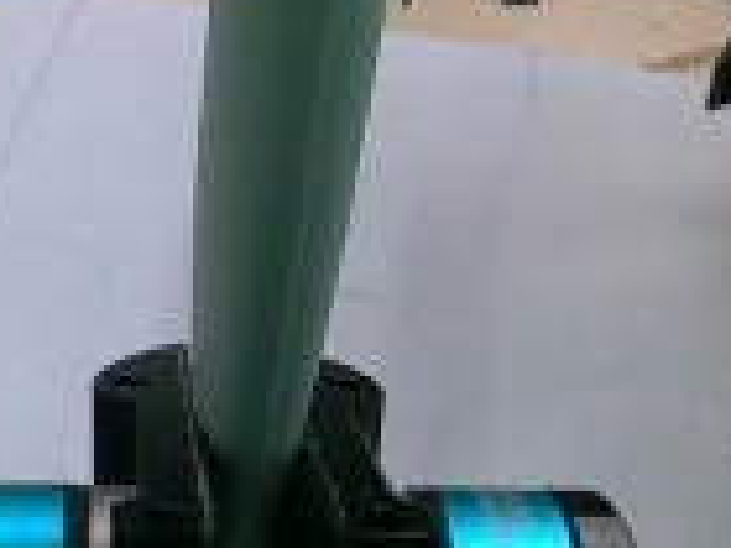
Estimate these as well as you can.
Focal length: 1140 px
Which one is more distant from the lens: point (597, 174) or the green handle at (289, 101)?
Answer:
Point (597, 174)
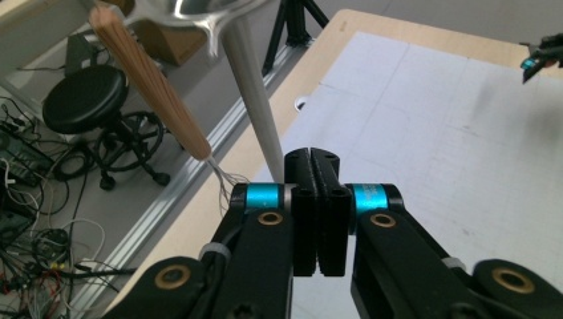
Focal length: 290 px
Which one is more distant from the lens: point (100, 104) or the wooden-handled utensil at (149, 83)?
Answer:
Point (100, 104)
